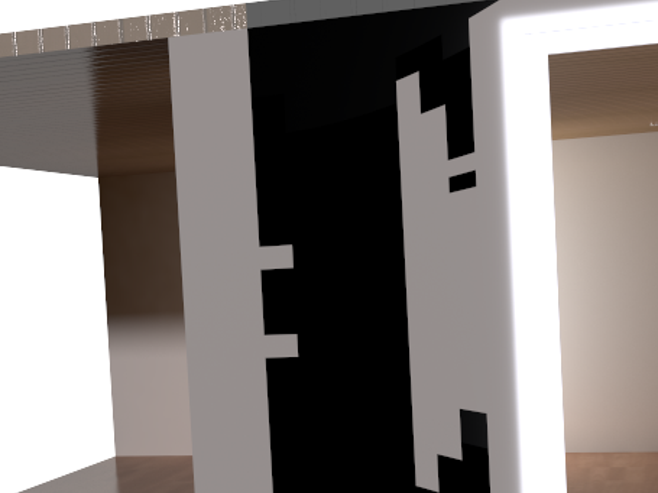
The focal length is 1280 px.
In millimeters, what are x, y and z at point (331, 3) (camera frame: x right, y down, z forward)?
(8, -949, 5116)

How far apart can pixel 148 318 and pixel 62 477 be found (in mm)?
1850

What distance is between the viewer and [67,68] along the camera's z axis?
5.90 meters

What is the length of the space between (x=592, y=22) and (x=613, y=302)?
257 inches

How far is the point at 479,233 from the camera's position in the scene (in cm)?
497

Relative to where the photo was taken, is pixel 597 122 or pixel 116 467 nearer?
pixel 597 122

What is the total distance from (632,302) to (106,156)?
4.59 metres

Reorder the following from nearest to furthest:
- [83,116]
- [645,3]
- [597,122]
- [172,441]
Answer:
[645,3], [83,116], [597,122], [172,441]

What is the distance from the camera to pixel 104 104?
7192 mm

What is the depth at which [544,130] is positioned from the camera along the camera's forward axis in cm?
494

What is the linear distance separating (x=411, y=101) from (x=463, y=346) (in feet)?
3.17

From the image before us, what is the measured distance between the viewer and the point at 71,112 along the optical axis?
24.3 ft

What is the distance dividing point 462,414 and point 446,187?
0.88m

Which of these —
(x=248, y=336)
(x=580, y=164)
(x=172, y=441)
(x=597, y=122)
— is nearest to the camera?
(x=248, y=336)

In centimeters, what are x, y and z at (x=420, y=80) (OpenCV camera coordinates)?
(35, -64, 503)

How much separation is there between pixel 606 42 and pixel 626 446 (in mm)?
6819

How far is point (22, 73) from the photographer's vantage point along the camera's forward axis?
5936 mm

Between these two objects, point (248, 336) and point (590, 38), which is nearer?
point (590, 38)

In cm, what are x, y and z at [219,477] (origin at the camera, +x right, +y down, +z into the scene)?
(-45, 96, 524)

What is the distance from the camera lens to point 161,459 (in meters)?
11.9

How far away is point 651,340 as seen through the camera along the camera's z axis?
1101cm

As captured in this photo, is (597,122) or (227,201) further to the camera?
(597,122)

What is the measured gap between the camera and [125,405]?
12.2m
